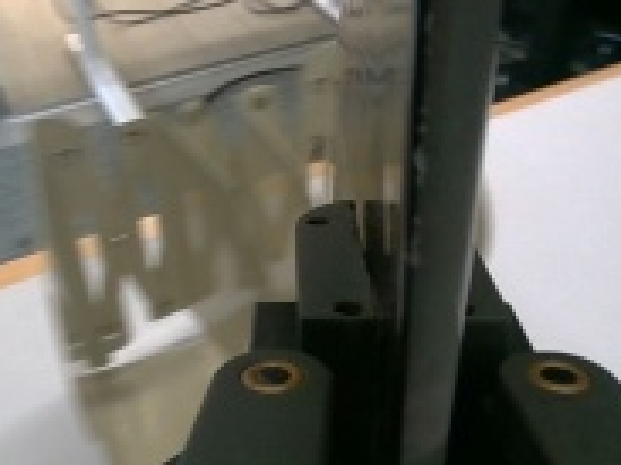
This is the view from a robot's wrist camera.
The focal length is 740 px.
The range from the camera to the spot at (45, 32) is 213cm.
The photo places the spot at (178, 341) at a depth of 43cm.
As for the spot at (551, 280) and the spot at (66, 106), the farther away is the spot at (66, 106).
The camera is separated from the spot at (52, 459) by 39cm.
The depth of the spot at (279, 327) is 10cm.
